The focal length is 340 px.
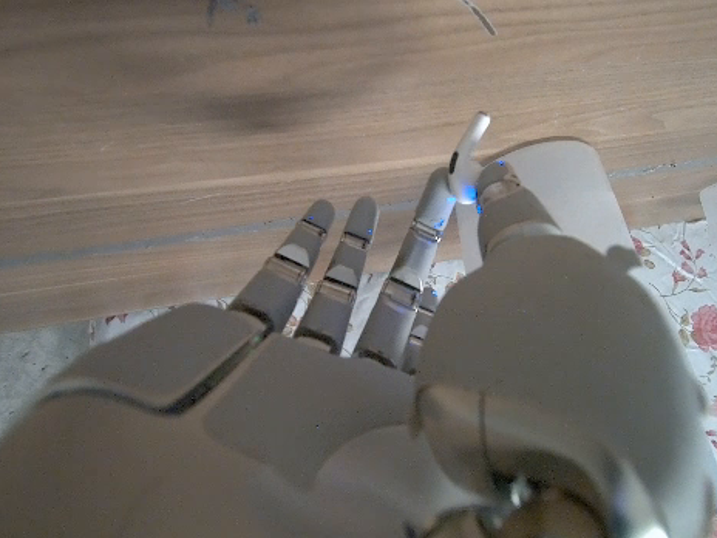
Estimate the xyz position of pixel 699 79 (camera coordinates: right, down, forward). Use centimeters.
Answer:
(24.3, -12.5, 21.9)

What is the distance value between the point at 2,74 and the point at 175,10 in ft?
0.274

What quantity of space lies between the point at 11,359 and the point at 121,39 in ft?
2.166

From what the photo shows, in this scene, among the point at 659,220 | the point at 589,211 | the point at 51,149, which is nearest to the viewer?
the point at 51,149

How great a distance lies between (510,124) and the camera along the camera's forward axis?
0.243 meters

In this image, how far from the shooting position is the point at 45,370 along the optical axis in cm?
64.9

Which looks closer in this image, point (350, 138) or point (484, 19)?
point (484, 19)

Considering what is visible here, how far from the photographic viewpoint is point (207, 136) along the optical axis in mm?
218

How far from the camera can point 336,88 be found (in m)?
0.192

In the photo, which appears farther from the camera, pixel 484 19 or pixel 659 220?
pixel 659 220

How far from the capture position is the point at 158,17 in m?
0.149

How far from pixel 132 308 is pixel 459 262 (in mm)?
531

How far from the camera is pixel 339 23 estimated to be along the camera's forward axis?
157mm

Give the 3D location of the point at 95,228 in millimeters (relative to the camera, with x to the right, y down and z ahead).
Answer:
(-209, -30, 307)

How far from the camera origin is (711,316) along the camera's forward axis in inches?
22.78

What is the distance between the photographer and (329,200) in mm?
315

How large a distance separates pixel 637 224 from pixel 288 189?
662mm
